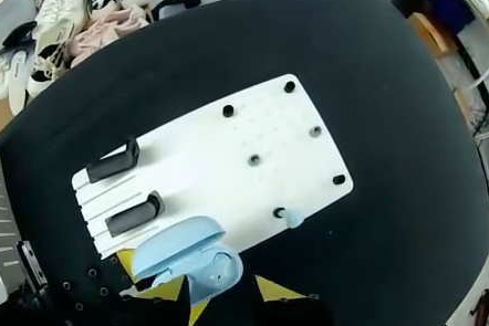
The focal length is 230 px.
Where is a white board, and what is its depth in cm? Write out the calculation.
Position in the image: (195, 160)
Edges: (179, 118), (241, 250)
Size in the image = sqrt((241 - 179)^2 + (250 - 118)^2) = 146 px
Physical size ≈ 15.7 cm
Distance = focal length * physical size / size in the image = 230 * 15.7 / 146 = 24.7 cm
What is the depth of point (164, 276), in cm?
10.4
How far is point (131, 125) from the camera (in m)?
0.253
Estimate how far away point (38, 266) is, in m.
0.112
